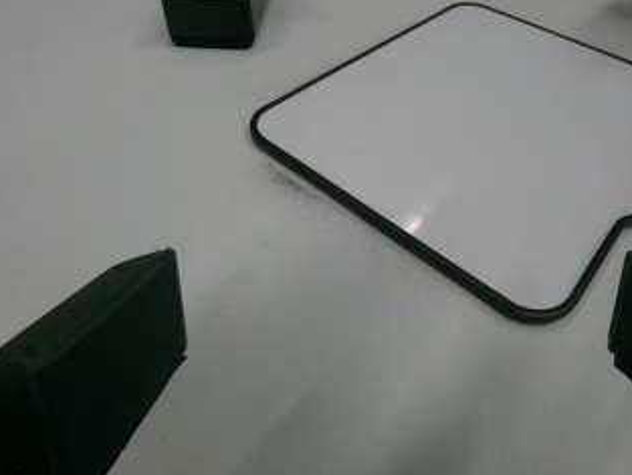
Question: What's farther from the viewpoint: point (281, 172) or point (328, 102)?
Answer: point (328, 102)

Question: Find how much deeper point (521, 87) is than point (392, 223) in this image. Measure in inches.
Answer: 2.4 in

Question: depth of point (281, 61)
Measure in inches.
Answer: 10.1 in

